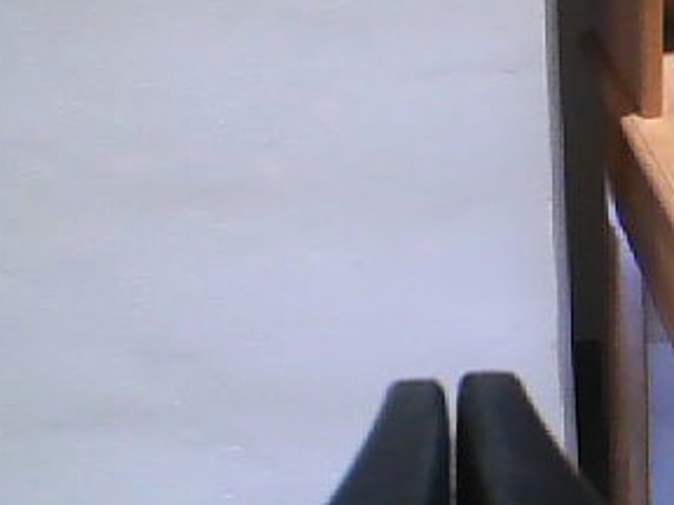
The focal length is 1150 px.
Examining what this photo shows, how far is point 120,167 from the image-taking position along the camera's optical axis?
2.721 feet

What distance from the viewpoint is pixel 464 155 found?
0.81 metres

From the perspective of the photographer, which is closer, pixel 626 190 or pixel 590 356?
pixel 626 190

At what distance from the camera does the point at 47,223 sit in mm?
852

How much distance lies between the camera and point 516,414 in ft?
0.35

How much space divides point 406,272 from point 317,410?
5.40 inches

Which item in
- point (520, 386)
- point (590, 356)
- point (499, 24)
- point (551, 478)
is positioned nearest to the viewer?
point (551, 478)

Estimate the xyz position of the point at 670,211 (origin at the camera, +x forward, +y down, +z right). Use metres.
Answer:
(0.673, -0.024, 0.197)

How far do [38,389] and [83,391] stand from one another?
3.3 cm

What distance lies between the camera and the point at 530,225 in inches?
32.68

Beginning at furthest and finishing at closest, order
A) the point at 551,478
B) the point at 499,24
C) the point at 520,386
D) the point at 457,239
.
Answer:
1. the point at 457,239
2. the point at 499,24
3. the point at 520,386
4. the point at 551,478

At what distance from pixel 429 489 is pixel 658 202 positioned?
637mm

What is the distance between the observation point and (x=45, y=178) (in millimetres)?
837

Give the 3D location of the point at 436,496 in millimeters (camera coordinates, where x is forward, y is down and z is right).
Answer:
(94, 19, 8)

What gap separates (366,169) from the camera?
0.82m

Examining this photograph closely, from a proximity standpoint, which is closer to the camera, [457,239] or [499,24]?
[499,24]

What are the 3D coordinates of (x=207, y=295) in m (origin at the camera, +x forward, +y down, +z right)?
(0.871, 0.031, -0.094)

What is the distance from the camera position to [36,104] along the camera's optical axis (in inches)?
31.99

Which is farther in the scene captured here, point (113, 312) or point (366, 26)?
point (113, 312)

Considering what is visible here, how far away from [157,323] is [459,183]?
249 millimetres

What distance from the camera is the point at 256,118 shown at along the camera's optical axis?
807 mm

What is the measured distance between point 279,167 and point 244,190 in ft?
0.10

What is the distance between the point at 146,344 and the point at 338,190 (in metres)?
0.19
